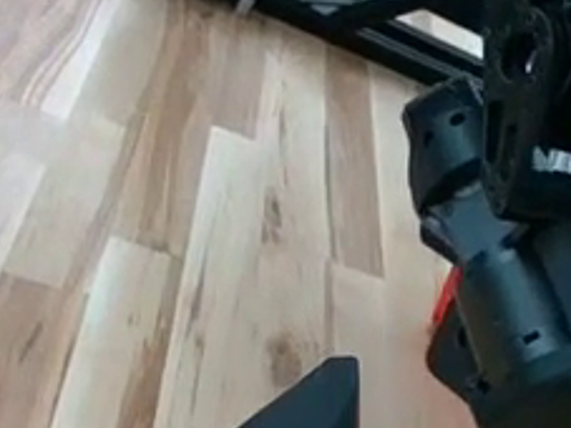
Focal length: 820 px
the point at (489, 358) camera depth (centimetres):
29.5
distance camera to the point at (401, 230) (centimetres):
59.8
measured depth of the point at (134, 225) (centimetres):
49.0
